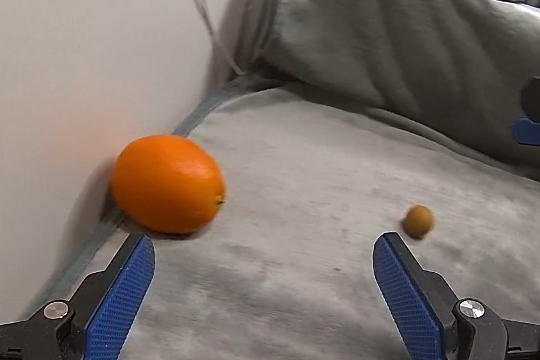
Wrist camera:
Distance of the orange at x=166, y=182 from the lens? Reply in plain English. The orange at x=166, y=182 has a depth from the camera of 21.0 cm.
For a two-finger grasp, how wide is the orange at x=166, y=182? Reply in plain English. The orange at x=166, y=182 is approximately 7.2 cm in width.
